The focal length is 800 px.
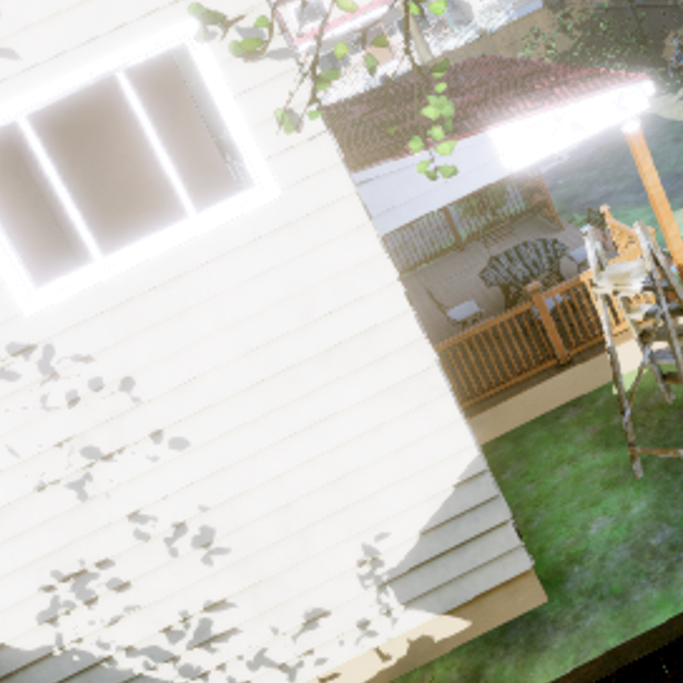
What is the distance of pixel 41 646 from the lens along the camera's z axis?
6.90 meters

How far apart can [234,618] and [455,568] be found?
5.88 feet

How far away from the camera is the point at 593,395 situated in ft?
30.6

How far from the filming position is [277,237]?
19.2 feet

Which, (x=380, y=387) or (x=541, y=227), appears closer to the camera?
(x=380, y=387)

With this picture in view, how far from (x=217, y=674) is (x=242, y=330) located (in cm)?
288

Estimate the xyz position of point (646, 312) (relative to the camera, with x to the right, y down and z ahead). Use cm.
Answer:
(294, -32, 774)

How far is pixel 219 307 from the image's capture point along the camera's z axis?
6.01 meters

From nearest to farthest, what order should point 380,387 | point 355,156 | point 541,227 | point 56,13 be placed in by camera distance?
point 56,13
point 380,387
point 355,156
point 541,227

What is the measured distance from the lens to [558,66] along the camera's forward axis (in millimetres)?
9687

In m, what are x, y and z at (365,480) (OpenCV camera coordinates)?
(0.20, 1.01, 6.67)

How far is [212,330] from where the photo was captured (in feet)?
19.9

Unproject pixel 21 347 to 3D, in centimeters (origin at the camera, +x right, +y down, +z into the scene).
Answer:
(-228, -1, 597)

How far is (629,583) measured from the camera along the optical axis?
703cm

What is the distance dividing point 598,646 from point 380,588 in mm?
1707

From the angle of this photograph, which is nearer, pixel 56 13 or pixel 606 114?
pixel 56 13

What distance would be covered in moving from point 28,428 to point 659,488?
214 inches

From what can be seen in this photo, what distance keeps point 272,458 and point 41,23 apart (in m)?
3.59

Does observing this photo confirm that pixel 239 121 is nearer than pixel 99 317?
Yes

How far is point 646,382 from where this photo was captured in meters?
9.06

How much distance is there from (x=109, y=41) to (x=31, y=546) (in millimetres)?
3808

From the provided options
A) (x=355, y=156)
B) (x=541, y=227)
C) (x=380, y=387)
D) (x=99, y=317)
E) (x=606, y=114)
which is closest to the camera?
(x=99, y=317)

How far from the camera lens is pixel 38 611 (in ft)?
22.3
